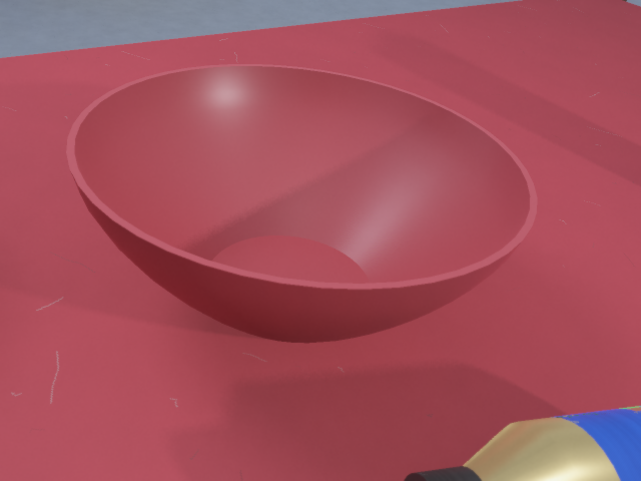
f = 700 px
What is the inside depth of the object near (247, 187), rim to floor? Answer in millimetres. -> 59
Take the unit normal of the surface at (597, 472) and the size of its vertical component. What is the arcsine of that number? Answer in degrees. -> 76
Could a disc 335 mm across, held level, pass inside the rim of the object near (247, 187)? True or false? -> false
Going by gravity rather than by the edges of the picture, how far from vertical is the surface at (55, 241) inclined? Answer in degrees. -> 90
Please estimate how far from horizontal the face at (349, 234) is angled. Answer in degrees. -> 42
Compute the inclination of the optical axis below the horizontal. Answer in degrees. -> 33
